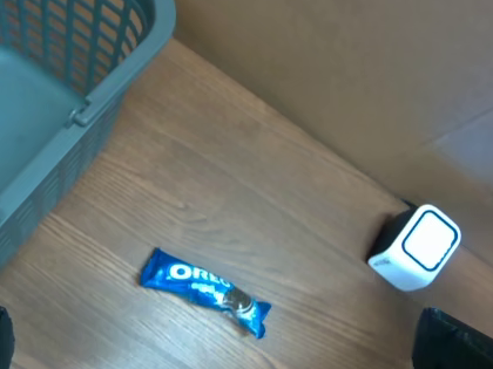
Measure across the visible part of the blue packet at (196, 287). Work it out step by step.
Physical span ≈ 17.9 cm
Edges: (146, 265), (264, 318)
Apparent span = √((264 - 146)² + (318 - 265)²) = 129 px
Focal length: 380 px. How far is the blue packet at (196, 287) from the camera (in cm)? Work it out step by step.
Depth = focal length × physical span / apparent span = 380 × 17.9 / 129 = 52.7 cm
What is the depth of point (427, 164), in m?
0.629
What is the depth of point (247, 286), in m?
0.577
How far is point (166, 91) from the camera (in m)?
0.640
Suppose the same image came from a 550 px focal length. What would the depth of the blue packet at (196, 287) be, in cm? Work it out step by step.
Depth = focal length × physical span / apparent span = 550 × 17.9 / 129 = 76.3 cm
